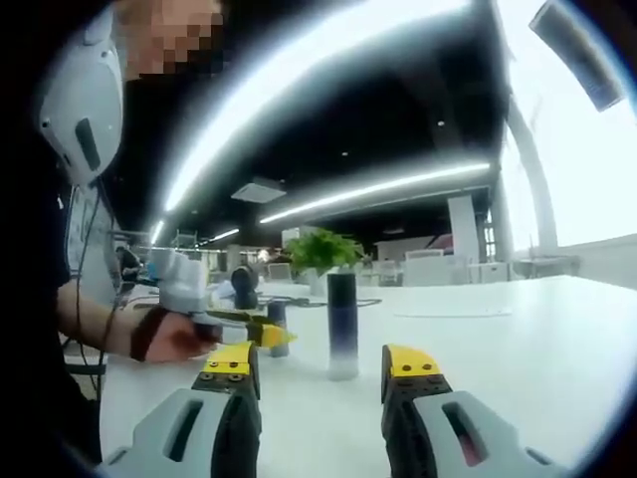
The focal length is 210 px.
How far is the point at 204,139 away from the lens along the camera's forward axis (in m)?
2.202

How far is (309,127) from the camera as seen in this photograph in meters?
2.386

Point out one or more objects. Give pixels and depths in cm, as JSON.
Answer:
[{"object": "cosmetic bottle", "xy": [342, 325], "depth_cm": 21.0}]

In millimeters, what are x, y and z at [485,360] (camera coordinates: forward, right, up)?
(177, 196, -143)

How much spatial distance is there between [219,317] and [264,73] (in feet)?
7.043

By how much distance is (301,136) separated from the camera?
2546 mm

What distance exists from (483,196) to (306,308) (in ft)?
17.341

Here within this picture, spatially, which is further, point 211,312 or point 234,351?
point 211,312

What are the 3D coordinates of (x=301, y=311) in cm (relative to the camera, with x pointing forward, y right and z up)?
(59.3, -7.7, -19.2)

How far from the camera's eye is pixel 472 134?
222.2 cm

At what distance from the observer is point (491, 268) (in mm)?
1979

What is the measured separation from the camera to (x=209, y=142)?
7.482 feet

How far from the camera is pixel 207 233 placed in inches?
185.70

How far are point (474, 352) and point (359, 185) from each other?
12.889 feet

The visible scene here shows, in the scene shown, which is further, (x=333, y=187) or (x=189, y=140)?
(x=333, y=187)

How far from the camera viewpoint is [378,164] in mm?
3225

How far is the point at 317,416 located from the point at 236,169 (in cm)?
364.4

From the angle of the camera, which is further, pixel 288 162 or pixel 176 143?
pixel 288 162
